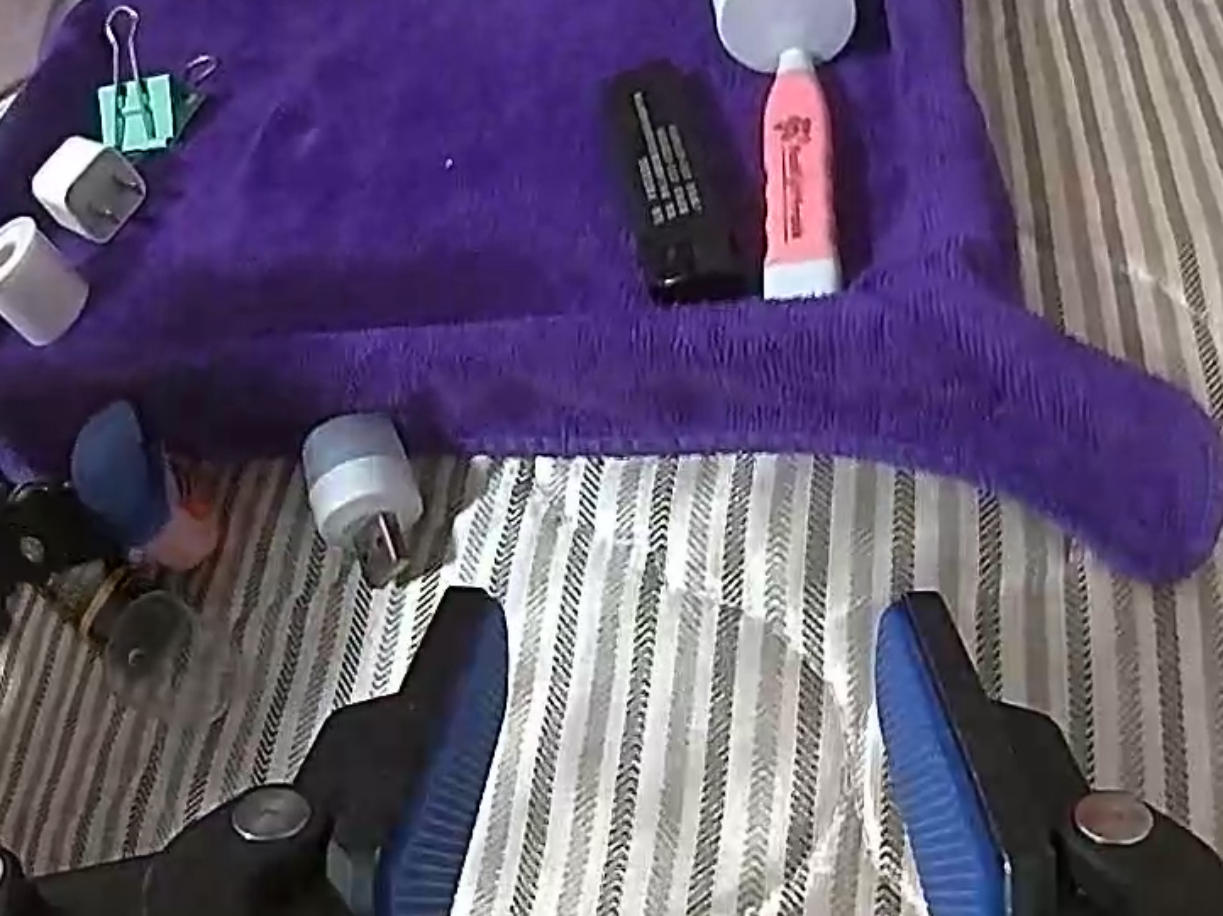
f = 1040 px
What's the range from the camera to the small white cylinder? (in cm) 20.1 cm
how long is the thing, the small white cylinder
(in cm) 3.6 cm
